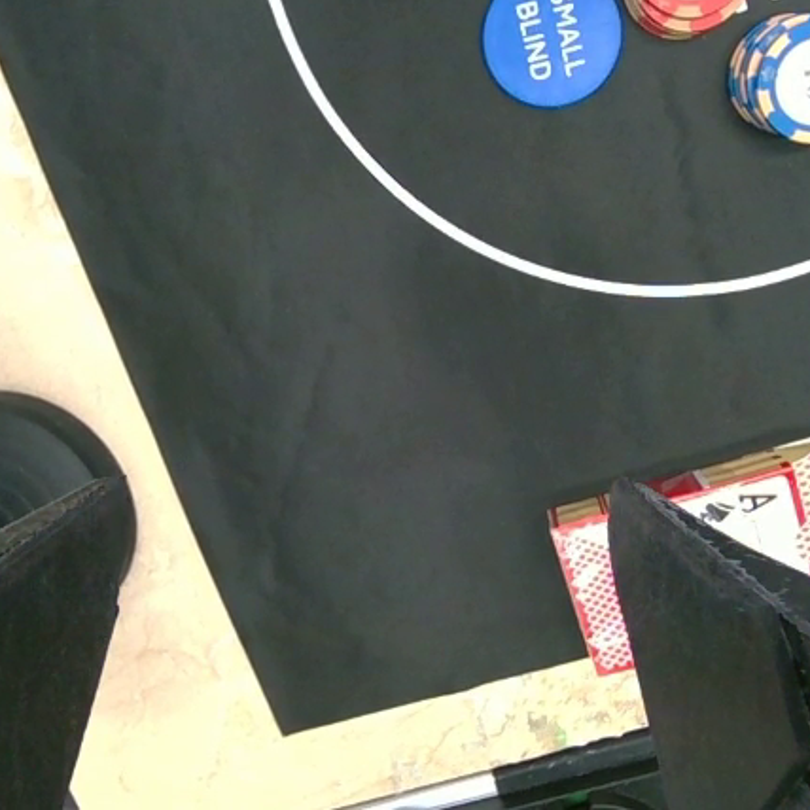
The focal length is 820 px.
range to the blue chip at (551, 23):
11 inches
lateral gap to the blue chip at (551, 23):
2 inches right
